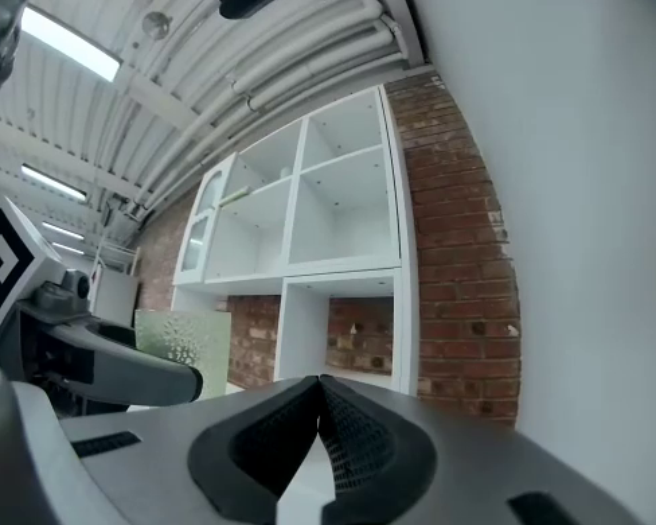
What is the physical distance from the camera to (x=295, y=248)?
1.690 feet

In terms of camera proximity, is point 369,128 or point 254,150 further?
point 254,150

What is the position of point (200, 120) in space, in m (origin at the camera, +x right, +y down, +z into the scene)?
(-0.913, -1.042, 1.174)

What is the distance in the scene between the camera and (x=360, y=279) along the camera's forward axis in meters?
0.390

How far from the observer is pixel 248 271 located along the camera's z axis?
84.5cm

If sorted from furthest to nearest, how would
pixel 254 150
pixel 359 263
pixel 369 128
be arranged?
pixel 254 150, pixel 369 128, pixel 359 263

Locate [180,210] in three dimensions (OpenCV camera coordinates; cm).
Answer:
(-155.7, -56.4, 185.7)

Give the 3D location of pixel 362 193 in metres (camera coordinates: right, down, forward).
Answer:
(0.110, -0.223, 0.636)

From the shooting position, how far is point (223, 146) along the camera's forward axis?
4.702ft

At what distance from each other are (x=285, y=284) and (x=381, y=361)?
15.23 inches

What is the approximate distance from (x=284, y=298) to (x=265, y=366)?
1.675ft

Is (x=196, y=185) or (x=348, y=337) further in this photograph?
(x=196, y=185)

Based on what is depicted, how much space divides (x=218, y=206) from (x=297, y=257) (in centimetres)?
47.4

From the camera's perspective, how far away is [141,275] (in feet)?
6.668

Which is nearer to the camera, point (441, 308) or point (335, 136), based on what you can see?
point (441, 308)

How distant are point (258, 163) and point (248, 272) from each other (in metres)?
0.519

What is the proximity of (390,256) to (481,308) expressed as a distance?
0.380 m

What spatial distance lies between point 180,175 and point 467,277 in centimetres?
240.6

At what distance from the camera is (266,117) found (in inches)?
47.76

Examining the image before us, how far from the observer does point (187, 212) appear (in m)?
1.723

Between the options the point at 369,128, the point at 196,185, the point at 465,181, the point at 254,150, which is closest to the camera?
the point at 465,181

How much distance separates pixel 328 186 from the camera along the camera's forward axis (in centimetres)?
61.5

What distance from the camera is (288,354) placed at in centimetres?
44.3
